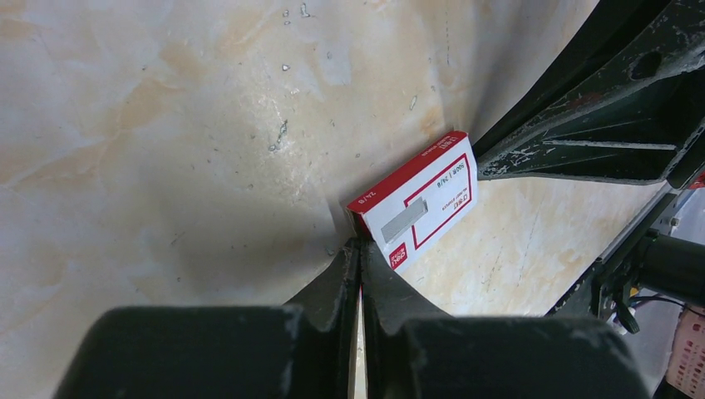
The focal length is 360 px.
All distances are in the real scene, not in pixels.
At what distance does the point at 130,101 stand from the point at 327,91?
0.061m

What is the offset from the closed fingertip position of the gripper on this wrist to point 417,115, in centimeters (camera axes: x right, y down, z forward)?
(2.6, -5.6, 0.7)

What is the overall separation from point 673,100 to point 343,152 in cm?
12.7

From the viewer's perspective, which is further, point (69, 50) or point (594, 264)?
point (594, 264)

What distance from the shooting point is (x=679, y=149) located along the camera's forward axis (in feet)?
0.454

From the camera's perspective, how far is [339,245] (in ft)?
0.488

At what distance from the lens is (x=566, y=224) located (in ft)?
0.924

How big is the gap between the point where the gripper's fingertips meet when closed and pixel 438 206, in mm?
41

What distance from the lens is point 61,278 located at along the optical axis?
94 mm

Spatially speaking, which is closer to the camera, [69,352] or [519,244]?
[69,352]

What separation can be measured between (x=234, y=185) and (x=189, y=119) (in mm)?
24

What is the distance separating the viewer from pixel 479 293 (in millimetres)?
227

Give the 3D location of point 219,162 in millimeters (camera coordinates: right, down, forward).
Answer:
(-43, -11, 111)

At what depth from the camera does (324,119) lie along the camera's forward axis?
0.129 m

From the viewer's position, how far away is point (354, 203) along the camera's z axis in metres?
0.144

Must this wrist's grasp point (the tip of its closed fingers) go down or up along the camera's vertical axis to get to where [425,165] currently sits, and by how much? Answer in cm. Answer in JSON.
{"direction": "up", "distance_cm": 3.4}

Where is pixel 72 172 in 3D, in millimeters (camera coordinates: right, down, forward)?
(-72, -7, 90)

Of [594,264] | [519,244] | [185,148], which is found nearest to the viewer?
[185,148]

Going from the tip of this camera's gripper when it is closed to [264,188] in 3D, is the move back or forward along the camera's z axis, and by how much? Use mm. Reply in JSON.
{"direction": "back", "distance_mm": 27}

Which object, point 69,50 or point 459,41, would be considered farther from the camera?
point 459,41

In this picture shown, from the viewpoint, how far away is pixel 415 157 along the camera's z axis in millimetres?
159

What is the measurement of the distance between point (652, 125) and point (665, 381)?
954mm

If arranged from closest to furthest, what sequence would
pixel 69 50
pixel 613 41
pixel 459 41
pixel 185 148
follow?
1. pixel 69 50
2. pixel 185 148
3. pixel 613 41
4. pixel 459 41

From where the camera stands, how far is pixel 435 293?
19.8 cm

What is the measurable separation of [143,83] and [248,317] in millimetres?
87

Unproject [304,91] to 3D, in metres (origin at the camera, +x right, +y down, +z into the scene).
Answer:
(-0.018, -0.037, 0.122)

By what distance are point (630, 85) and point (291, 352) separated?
0.142m
